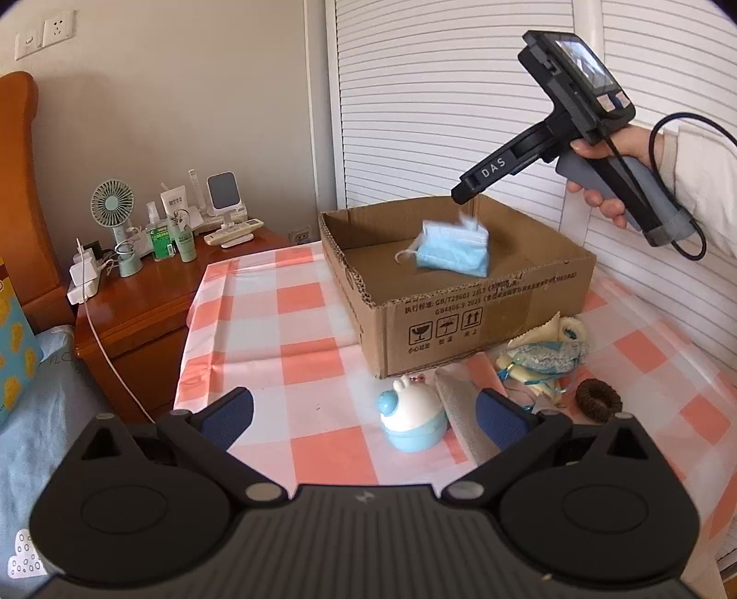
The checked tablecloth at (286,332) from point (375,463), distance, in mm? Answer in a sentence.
The distance separating the checked tablecloth at (286,332) and point (375,463) is roughly 175 millimeters.
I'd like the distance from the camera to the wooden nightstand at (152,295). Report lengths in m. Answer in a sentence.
Along the camera's viewing axis, the wooden nightstand at (152,295) is 0.542 meters out.
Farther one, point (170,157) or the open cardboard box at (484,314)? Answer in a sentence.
Of the two, point (170,157) and the open cardboard box at (484,314), the farther is point (170,157).
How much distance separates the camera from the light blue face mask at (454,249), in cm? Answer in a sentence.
The estimated depth of the light blue face mask at (454,249) from the camera is 39.9 centimeters.
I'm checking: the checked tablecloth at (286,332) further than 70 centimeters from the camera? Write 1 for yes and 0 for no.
0
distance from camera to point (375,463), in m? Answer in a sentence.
The range from the camera to point (375,463) is 0.225 meters.
